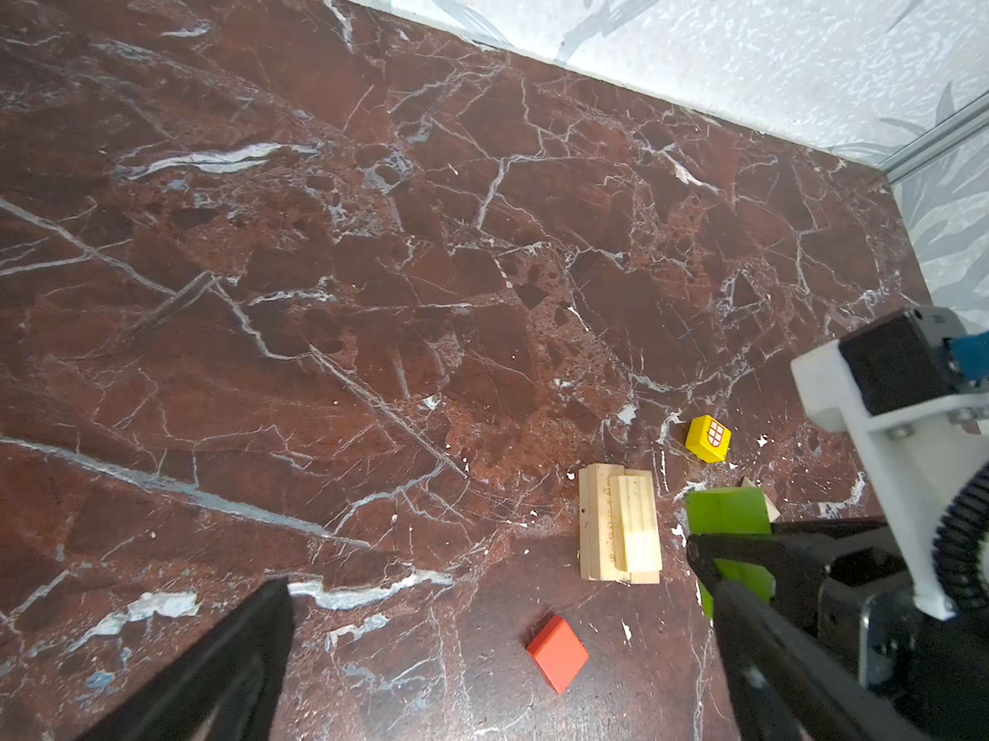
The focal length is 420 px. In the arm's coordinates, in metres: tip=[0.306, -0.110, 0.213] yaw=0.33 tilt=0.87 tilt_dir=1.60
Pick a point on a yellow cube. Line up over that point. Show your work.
Yellow cube: at (709, 438)
Going straight down, the gripper lands at: (397, 560)
Offset right in the image ~ 0.260 m
Offset up in the image ~ 0.089 m
Image right, in the arm's axes = (cos(yaw), sin(yaw)) = (cos(0.33), sin(0.33)) = (0.946, 0.324)
Image up, in the arm's axes = (-sin(yaw), cos(yaw)) = (-0.324, 0.946)
Move = offset right * image right + offset up * image up = 0.260 * (0.946, 0.324) + 0.089 * (-0.324, 0.946) = (0.217, 0.168) m
New position = tip + move = (0.306, -0.110) + (0.217, 0.168) = (0.523, 0.058) m
Length of the move = sqrt(0.217**2 + 0.168**2) = 0.274 m
Lined up before moving (within 0.02 m)? 0.274 >= 0.02, so no
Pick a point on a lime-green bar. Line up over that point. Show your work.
Lime-green bar: at (726, 511)
Going straight down, the gripper lands at: (397, 560)
Offset right in the image ~ 0.159 m
Offset up in the image ~ 0.025 m
Image right, in the arm's axes = (cos(yaw), sin(yaw)) = (cos(0.33), sin(0.33)) = (0.946, 0.324)
Image up, in the arm's axes = (-sin(yaw), cos(yaw)) = (-0.324, 0.946)
Move = offset right * image right + offset up * image up = 0.159 * (0.946, 0.324) + 0.025 * (-0.324, 0.946) = (0.142, 0.075) m
New position = tip + move = (0.306, -0.110) + (0.142, 0.075) = (0.448, -0.035) m
Length of the move = sqrt(0.142**2 + 0.075**2) = 0.161 m
Lined up before moving (within 0.02 m)? 0.161 >= 0.02, so no
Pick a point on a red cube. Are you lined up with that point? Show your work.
Red cube: at (558, 655)
Going straight down, the gripper lands at: (397, 560)
Offset right in the image ~ 0.108 m
Offset up in the image ~ -0.057 m
Image right, in the arm's axes = (cos(yaw), sin(yaw)) = (cos(0.33), sin(0.33)) = (0.946, 0.324)
Image up, in the arm's axes = (-sin(yaw), cos(yaw)) = (-0.324, 0.946)
Move = offset right * image right + offset up * image up = 0.108 * (0.946, 0.324) + (-0.057) * (-0.324, 0.946) = (0.121, -0.019) m
New position = tip + move = (0.306, -0.110) + (0.121, -0.019) = (0.427, -0.129) m
Length of the move = sqrt(0.121**2 + (-0.019)**2) = 0.122 m
Lined up (within 0.02 m)? 0.122 >= 0.02, so no
